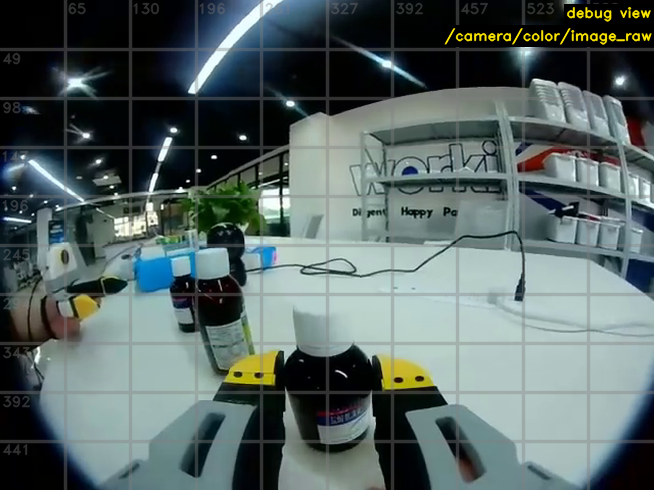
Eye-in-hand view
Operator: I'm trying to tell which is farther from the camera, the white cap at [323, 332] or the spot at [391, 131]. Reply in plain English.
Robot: The spot at [391, 131], it's more distant.
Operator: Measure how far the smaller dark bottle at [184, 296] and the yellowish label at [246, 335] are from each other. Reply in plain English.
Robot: About 129 mm.
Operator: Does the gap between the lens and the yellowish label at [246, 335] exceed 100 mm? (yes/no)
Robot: Yes
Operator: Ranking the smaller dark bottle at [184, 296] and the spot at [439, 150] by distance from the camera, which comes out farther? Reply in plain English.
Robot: the spot at [439, 150]
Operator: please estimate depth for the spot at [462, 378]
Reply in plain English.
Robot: Approximately 141 mm.
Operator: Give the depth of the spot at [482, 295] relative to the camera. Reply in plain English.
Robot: It's 303 mm away.
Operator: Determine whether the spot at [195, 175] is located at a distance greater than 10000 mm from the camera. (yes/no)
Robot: No
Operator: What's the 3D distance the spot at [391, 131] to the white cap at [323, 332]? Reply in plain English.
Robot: About 2400 mm.
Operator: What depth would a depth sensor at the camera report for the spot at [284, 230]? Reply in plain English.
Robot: The depth is 4580 mm.
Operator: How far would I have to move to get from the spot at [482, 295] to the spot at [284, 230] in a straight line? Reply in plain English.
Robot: They're about 4520 mm apart.
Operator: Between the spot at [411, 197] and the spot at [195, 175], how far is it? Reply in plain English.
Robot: They're about 6135 mm apart.
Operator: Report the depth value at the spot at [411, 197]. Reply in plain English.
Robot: Close to 2467 mm.
